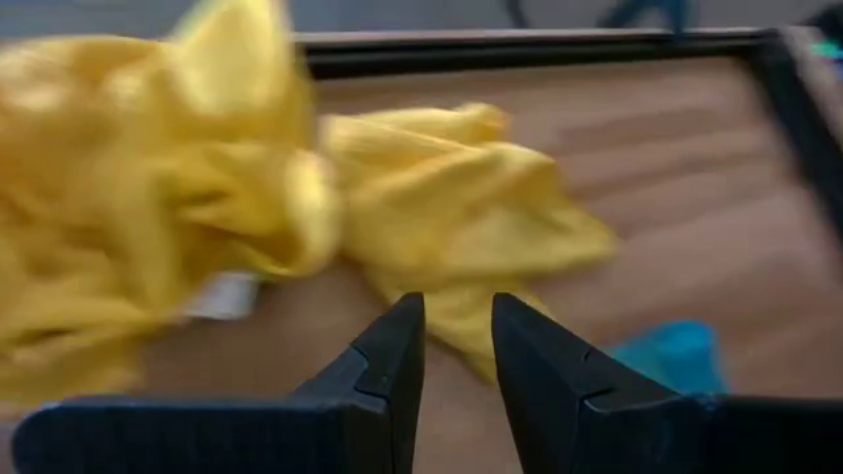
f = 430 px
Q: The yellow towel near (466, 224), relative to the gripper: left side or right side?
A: Right
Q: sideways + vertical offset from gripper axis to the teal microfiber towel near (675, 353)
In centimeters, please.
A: Right by 19.3 centimeters / down by 14.8 centimeters
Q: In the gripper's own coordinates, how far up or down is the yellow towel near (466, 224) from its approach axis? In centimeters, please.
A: Down by 3.8 centimeters
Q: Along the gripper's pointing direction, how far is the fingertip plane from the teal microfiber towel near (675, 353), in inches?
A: About 7.7 inches
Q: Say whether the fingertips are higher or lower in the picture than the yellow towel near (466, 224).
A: Lower
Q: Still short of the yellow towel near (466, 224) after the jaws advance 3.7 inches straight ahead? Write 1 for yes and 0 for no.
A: 1
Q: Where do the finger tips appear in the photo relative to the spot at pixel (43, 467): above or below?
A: Above
